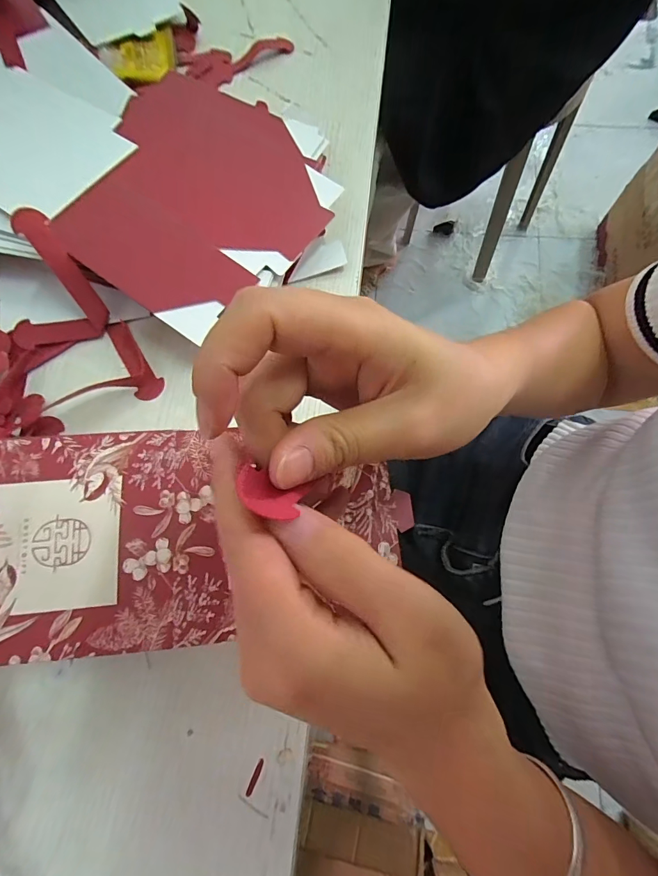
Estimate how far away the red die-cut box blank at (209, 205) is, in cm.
29.9
